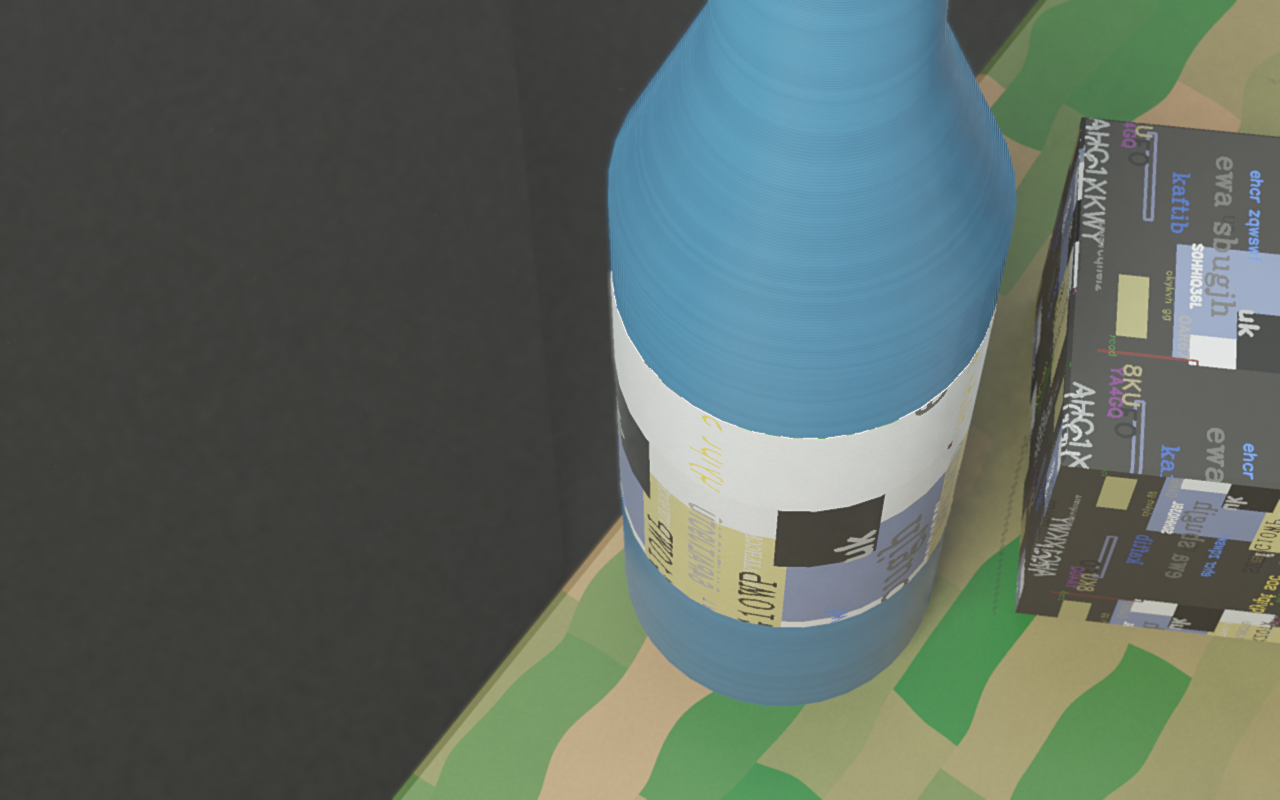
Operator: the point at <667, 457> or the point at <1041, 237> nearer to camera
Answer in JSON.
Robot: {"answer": "point at <667, 457>"}
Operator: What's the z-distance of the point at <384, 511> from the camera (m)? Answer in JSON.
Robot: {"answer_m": 1.106}
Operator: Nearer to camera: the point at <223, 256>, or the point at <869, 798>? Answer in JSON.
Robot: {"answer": "point at <869, 798>"}
